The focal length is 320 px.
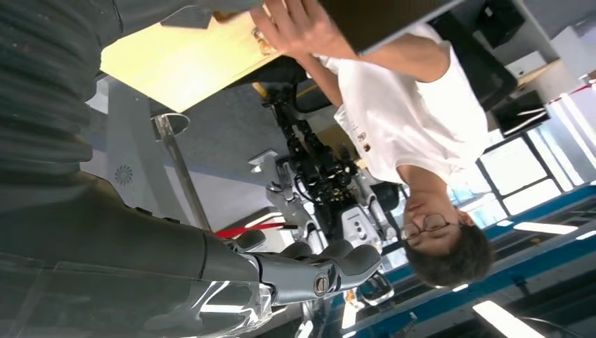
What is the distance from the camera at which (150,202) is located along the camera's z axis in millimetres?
1552

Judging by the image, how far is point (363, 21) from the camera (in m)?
0.354

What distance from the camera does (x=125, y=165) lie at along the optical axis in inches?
62.86

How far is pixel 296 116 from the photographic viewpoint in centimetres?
281.3

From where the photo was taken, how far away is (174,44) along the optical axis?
50.3 cm

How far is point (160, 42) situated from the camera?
0.491 metres

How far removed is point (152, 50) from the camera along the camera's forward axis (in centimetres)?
50.0

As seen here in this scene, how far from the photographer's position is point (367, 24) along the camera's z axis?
351mm

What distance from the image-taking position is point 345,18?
36.6 cm
